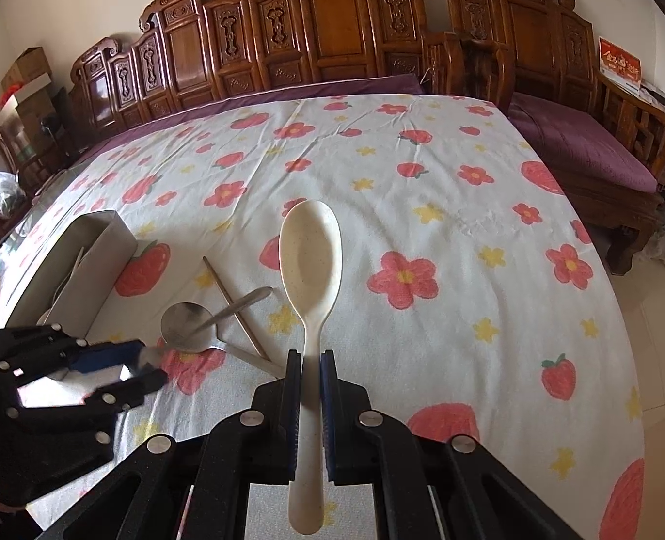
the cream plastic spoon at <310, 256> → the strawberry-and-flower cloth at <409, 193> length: 7.7 inches.
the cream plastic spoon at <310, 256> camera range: 5.8 inches.
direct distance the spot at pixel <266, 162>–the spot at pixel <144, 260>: 8.2 inches.
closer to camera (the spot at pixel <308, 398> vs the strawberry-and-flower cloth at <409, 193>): The spot at pixel <308, 398>.
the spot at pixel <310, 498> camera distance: 3.4 inches.
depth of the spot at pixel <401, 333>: 7.9 inches.
